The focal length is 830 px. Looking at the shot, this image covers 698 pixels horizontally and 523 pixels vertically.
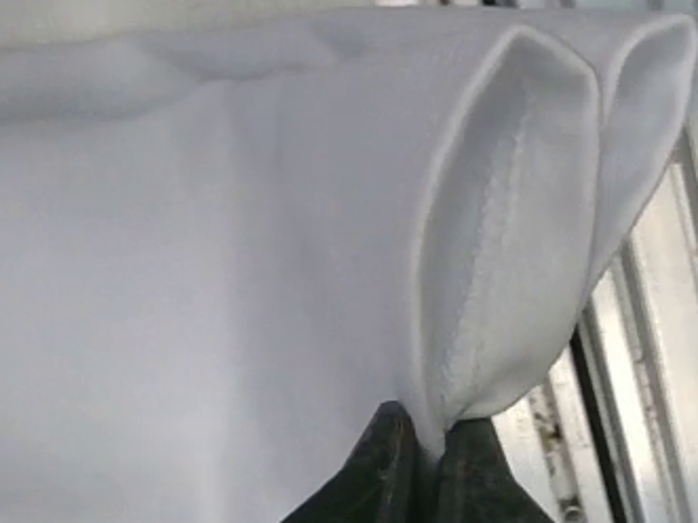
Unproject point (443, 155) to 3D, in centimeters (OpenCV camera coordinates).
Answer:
(1.5, -1.7, 13.1)

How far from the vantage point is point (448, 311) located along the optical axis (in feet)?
0.432

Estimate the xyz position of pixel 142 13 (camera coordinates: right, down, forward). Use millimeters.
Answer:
(-58, -70, 252)

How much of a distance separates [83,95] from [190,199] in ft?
0.136

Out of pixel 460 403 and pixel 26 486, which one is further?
pixel 26 486

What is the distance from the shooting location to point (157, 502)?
26.3cm

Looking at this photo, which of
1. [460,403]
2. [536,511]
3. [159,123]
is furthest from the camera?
[159,123]

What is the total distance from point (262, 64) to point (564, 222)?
130mm

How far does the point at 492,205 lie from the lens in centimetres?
13.3

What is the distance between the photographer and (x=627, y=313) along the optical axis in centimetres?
27.7

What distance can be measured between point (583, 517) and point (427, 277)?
0.641 ft

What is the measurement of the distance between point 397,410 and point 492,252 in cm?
3.0

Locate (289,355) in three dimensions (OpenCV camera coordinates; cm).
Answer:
(-1.6, 2.6, 23.3)

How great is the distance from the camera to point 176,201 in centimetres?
25.1

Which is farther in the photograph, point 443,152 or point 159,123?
point 159,123

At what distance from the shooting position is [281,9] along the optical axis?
255mm

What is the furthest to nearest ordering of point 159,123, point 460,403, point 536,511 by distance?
point 159,123
point 460,403
point 536,511

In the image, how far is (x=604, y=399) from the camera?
28.3 centimetres

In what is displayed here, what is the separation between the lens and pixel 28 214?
252 millimetres

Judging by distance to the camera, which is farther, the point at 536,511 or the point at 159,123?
the point at 159,123

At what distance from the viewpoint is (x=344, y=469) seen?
10.8 centimetres

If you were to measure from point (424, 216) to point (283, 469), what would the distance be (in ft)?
0.448

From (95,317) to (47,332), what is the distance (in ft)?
0.047
